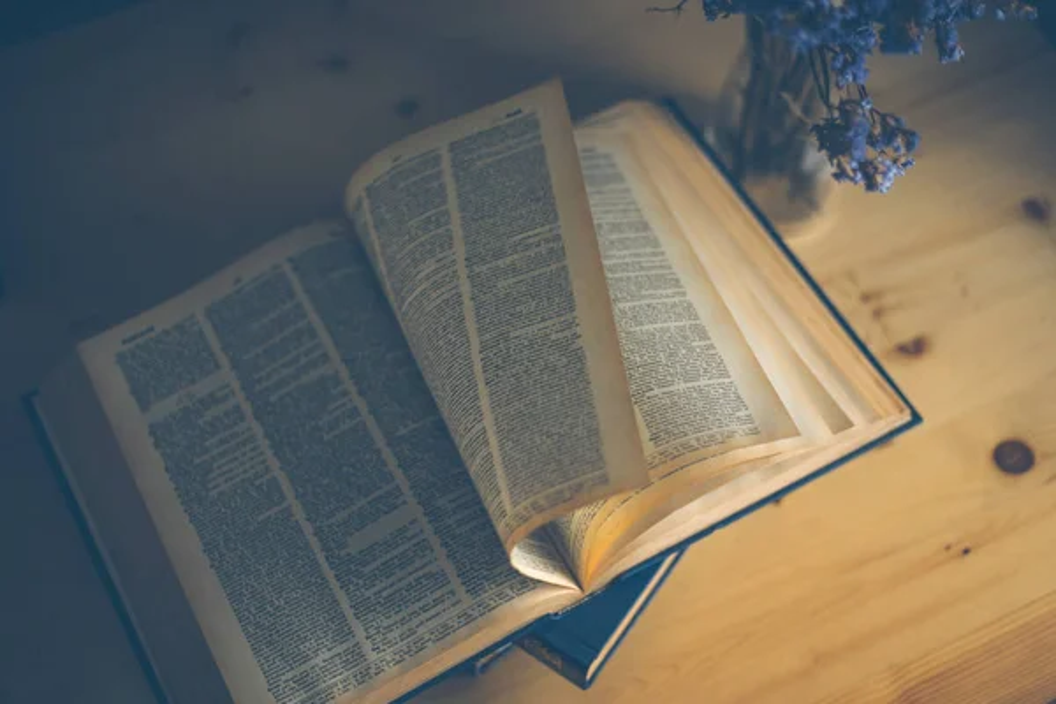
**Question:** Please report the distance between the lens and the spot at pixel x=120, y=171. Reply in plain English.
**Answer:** Judging by eye, the spot at pixel x=120, y=171 is 88.7 cm from the camera.

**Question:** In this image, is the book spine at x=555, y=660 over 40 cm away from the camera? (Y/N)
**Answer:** Y.

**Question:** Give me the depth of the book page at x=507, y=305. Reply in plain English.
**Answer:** The distance from the camera to the book page at x=507, y=305 is 73.0 cm.

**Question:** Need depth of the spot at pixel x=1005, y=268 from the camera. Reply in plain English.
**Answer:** In camera coordinates, the spot at pixel x=1005, y=268 has a depth of 83.5 cm.

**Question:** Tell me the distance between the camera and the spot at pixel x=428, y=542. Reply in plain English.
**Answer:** The spot at pixel x=428, y=542 lies at roughly 73.2 cm from the camera.

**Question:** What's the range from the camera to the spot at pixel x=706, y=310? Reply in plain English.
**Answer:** The camera sees the spot at pixel x=706, y=310 at a depth of 75.8 cm.

